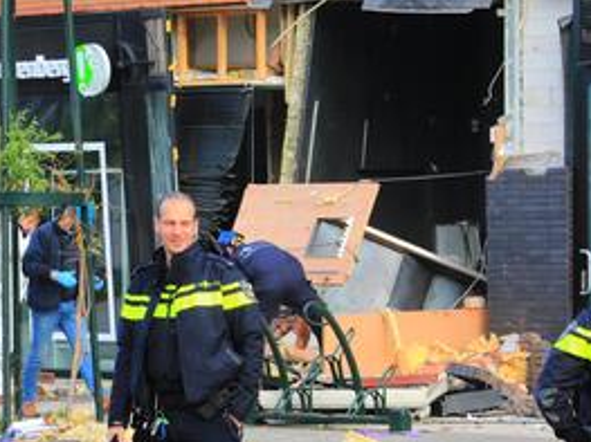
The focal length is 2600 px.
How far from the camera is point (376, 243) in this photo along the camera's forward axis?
23.9m

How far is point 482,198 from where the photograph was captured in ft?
86.6

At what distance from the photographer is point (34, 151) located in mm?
19519

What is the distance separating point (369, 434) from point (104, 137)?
22.5 feet

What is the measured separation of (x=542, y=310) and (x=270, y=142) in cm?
354

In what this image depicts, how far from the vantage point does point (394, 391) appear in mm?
21014

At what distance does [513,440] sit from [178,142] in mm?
7175

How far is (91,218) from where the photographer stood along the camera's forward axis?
24711 millimetres

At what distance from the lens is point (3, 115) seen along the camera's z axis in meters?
18.7

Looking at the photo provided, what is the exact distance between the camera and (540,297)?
23.3 m

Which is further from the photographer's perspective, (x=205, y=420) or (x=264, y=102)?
(x=264, y=102)

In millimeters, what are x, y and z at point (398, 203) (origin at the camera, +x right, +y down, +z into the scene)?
(1019, -177, 25848)

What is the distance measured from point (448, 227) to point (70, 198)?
8071 millimetres

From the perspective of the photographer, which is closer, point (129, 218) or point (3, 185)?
point (3, 185)

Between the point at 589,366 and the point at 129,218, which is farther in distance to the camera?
the point at 129,218

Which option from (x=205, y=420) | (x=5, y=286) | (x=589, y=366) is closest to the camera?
(x=589, y=366)

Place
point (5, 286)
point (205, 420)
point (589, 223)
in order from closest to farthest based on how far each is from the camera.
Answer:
point (205, 420), point (5, 286), point (589, 223)

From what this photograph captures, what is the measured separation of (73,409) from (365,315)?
9.97 ft

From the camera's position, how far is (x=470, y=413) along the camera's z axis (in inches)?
845

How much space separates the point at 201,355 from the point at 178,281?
13.3 inches

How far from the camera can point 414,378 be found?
21.8 meters

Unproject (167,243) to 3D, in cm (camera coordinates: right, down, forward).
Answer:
(-53, 9, 1069)

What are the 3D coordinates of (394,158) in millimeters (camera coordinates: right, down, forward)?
(986, -628, 26151)
